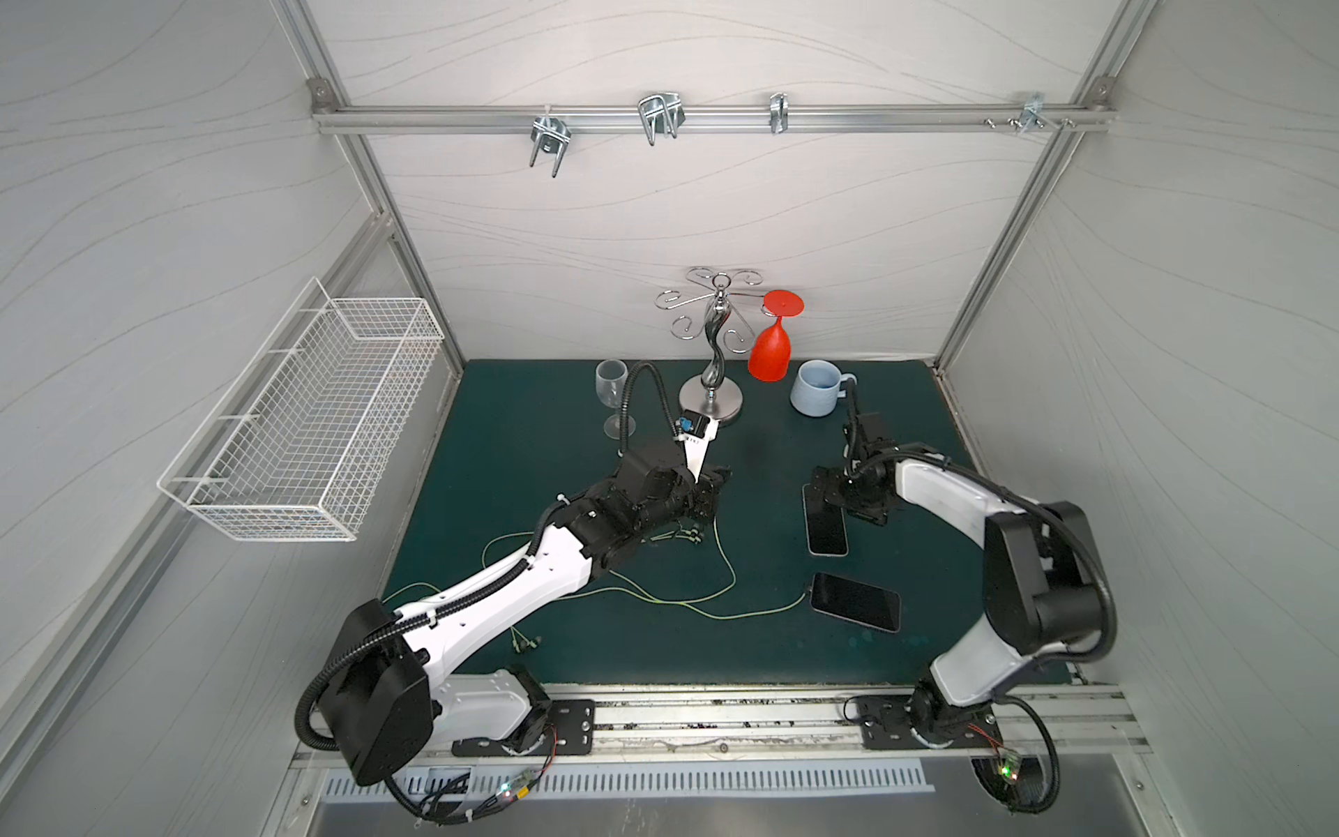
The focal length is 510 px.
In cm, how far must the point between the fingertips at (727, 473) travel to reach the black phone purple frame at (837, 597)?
48.6
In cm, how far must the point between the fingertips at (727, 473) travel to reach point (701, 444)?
11.1
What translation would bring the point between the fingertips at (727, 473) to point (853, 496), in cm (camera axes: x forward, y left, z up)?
4.8, -20.6, -4.3
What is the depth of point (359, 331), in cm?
81.7
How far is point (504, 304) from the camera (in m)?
1.11
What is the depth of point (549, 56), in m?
0.77
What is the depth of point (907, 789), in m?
0.71
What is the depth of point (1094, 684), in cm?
83.6
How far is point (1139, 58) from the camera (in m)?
0.76
